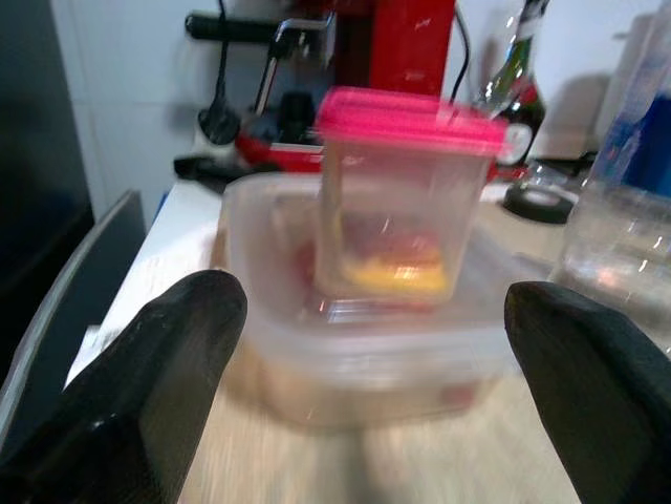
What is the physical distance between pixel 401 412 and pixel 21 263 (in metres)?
0.386

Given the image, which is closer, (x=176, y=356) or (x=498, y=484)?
(x=176, y=356)

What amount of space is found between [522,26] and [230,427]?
1.886ft

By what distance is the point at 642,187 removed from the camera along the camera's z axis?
0.157 meters

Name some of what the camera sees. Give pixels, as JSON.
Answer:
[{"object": "clear tub", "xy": [356, 348]}, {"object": "pink-lidded tub", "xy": [404, 201]}]

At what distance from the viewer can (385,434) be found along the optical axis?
0.181 meters

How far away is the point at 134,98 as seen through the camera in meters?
0.545

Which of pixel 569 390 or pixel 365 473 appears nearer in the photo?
pixel 569 390

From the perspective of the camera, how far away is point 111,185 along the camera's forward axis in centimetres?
58.9

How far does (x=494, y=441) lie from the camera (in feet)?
0.614

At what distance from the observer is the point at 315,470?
0.541 ft

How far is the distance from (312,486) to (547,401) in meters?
0.110

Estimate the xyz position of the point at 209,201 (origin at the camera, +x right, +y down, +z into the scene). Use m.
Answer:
(-0.124, -0.053, 0.405)

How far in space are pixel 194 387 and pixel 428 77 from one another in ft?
1.371

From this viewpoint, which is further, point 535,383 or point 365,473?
point 365,473

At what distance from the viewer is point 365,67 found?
42.2 cm

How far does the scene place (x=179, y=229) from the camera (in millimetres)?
345

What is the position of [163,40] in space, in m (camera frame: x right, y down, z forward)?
(-0.218, -0.269, 0.520)
